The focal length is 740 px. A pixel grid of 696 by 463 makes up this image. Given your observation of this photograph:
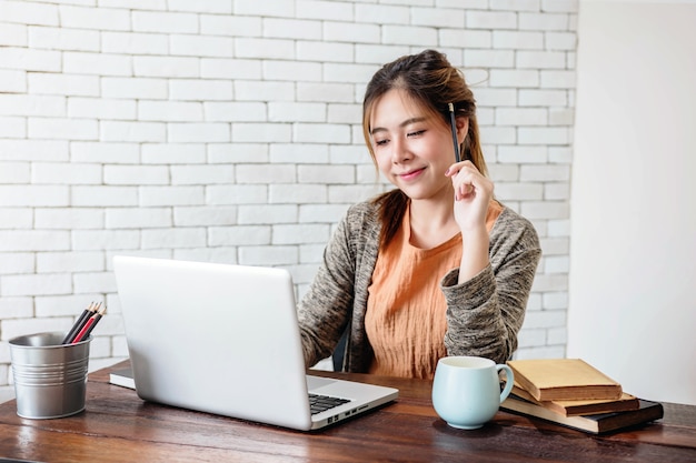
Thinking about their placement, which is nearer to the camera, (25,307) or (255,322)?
(255,322)

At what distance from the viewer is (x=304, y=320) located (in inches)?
77.5

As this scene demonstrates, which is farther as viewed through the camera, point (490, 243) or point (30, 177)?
point (30, 177)

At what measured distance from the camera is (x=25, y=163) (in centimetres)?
251

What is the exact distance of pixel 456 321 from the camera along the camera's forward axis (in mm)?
1539

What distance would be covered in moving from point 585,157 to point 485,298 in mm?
1539

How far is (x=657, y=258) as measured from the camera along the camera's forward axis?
111 inches

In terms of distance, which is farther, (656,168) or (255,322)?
(656,168)

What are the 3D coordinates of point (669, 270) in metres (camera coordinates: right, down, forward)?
(1.21, 0.15, 2.80)

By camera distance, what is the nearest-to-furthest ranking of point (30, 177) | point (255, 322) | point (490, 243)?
point (255, 322), point (490, 243), point (30, 177)

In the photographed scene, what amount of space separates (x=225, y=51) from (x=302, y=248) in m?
0.76

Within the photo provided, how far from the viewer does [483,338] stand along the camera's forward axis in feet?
5.08

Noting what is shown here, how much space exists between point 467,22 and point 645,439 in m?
1.97

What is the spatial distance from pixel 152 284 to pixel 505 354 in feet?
2.49

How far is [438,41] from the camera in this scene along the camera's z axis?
2789mm

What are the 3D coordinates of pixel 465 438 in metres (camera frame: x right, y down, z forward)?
(0.19, 0.33, 1.18)

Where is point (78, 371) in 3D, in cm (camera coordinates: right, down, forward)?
(-48, 25, 132)

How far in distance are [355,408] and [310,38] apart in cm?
173

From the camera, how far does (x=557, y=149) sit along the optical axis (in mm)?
2896

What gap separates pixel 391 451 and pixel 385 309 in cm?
78

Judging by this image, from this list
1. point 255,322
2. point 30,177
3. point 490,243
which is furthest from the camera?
point 30,177

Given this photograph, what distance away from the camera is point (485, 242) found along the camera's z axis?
1621 millimetres

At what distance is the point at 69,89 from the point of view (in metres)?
2.53
